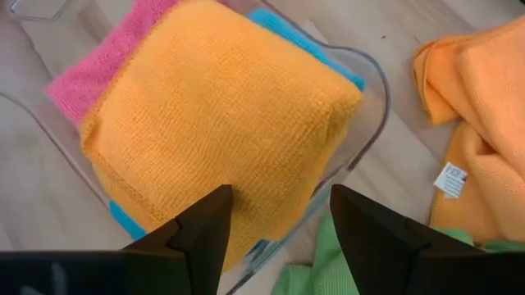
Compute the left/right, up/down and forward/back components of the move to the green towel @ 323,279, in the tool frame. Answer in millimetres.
40 right / 118 down / 68 forward
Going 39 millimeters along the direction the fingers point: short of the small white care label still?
Yep.
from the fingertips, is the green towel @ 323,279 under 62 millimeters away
Nope.
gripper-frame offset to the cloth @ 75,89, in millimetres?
161 left / 25 up / 122 forward
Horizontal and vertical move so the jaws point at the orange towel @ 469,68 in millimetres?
144 right / 43 up
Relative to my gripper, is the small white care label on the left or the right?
right
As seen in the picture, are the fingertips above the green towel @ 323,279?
Yep.
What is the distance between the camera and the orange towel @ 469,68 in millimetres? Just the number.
195
